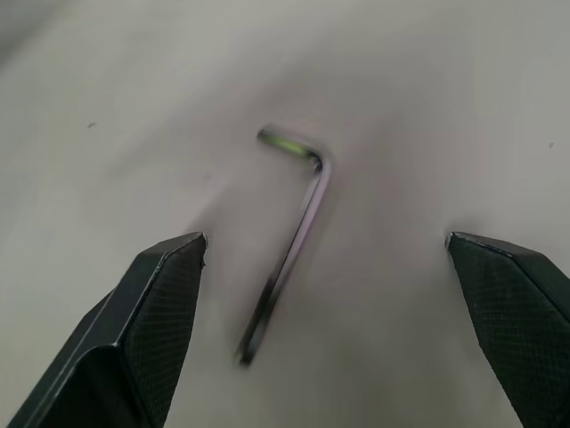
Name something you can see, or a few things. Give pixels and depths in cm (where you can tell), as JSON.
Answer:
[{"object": "thin L-shaped key", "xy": [297, 239], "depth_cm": 10.5}, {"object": "matte table", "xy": [427, 106]}]

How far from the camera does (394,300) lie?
9.7 centimetres

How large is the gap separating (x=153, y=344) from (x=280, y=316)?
0.040 meters

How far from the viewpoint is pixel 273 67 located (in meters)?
0.127

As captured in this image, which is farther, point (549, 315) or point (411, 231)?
point (411, 231)

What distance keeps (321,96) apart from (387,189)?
4.0 centimetres

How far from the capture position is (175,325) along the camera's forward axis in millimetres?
77

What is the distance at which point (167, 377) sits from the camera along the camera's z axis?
0.235 feet

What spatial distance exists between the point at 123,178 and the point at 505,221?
4.83 inches

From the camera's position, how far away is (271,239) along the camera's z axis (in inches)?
4.17

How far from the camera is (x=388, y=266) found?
0.100 metres

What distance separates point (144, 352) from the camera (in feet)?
0.205

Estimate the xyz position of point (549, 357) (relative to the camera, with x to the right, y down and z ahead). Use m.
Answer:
(0.048, 0.026, 0.062)

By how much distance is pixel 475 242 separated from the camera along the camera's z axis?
0.085 metres

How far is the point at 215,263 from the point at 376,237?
48mm

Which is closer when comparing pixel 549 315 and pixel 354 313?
pixel 549 315

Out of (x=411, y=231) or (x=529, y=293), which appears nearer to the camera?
(x=529, y=293)

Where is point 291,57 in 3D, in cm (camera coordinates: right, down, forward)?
(0.4, -5.7, 12.7)
